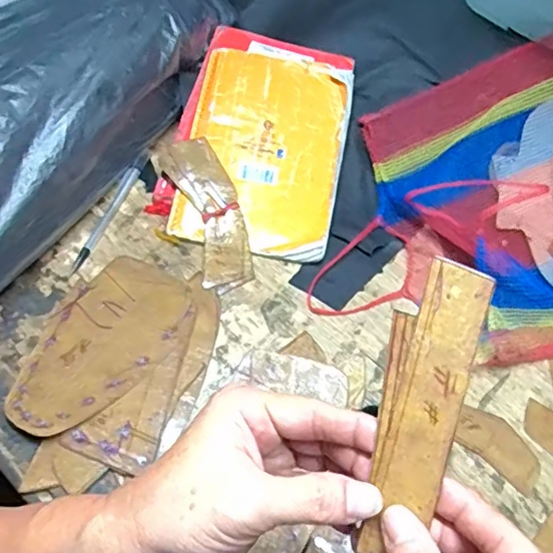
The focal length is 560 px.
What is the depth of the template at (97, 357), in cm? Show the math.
Edge pixels: (16, 427), (175, 276)
Physical span ≈ 17.9 cm
Apparent span = √((175 − 16)² + (427 − 276)²) = 219 px
Distance from the camera = focal length × physical span / apparent span = 560 × 17.9 / 219 = 45.8 cm
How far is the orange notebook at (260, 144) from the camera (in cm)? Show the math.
Edge pixels: (251, 32), (197, 242)
Physical span ≈ 20.9 cm
Apparent span = √((251 − 197)² + (242 − 32)²) = 217 px
Distance from the camera = focal length × physical span / apparent span = 560 × 20.9 / 217 = 53.9 cm
